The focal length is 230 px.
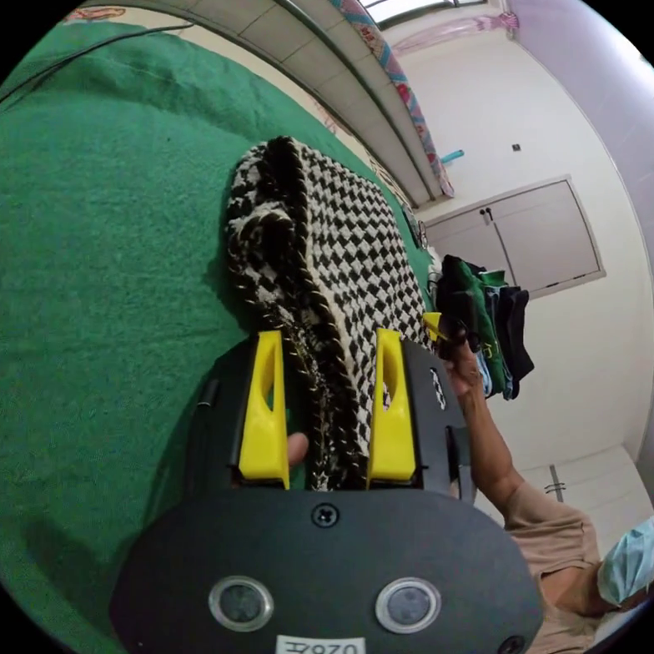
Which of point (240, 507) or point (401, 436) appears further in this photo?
point (401, 436)

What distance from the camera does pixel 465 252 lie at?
2.054 metres

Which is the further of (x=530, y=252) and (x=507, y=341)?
(x=530, y=252)

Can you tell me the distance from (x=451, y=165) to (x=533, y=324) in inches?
69.17

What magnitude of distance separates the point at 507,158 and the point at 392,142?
5.106ft

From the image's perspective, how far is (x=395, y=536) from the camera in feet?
0.127

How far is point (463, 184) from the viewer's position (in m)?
1.876

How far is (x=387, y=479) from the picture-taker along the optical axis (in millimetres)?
60

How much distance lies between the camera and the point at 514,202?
1646mm

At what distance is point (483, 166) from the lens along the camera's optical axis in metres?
1.707

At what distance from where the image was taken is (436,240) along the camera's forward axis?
219.1 cm

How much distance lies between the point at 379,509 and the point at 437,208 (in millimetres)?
2654

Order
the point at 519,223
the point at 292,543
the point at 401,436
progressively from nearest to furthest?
the point at 292,543 → the point at 401,436 → the point at 519,223

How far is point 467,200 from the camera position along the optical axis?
190.3 centimetres

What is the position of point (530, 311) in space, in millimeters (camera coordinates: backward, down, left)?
(-1712, -166, -1924)

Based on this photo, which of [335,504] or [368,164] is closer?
[335,504]

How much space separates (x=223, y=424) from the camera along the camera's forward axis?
2.86 inches

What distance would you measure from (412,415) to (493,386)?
75.8 centimetres

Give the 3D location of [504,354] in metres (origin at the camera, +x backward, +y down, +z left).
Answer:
(-0.623, 0.082, -0.570)

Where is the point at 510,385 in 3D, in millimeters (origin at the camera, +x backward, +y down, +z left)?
(-593, 182, -581)

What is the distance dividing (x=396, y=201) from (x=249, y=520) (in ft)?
2.738

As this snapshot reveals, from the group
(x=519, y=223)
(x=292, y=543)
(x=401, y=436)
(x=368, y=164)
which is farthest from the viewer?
(x=519, y=223)
